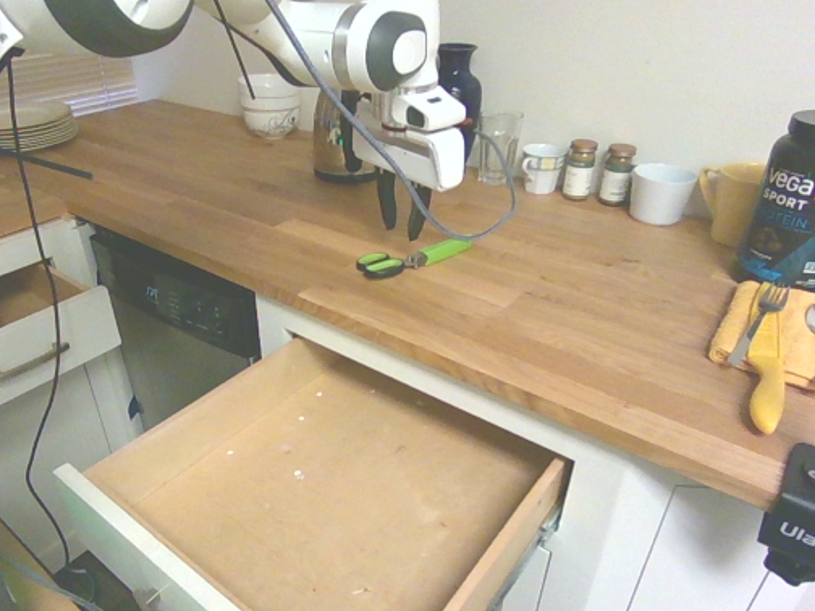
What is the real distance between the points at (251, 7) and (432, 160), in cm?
34.2
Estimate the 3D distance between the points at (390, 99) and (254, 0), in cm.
30.7
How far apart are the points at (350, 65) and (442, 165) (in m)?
0.172
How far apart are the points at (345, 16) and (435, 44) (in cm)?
13.6
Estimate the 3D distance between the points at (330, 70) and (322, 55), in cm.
1.8
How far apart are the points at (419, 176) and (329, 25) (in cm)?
22.5
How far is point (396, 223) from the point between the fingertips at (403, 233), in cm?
2.3
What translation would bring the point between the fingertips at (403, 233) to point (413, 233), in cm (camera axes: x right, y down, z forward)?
1.1, 0.5, -3.2
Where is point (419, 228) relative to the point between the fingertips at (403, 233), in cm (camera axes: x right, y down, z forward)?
2.1, -0.3, -2.9
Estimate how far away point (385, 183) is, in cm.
92.0
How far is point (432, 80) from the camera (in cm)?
79.9
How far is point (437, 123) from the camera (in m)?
0.776
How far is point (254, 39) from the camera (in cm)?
69.5
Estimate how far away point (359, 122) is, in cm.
90.7
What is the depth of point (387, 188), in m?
0.921
